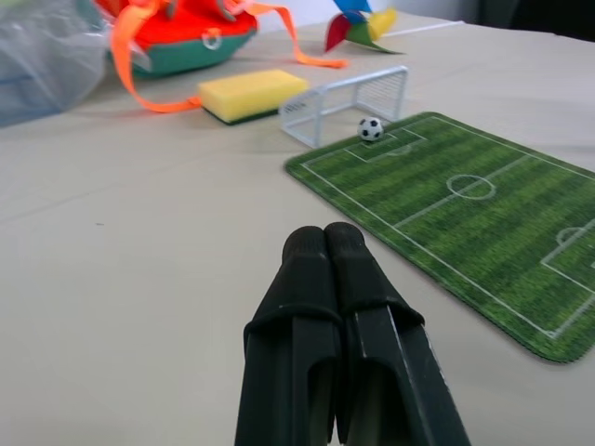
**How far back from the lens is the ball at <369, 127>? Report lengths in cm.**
33.2

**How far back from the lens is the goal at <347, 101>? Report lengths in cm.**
40.1

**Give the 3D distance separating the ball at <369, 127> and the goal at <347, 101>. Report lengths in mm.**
84

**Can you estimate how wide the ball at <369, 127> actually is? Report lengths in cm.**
2.2

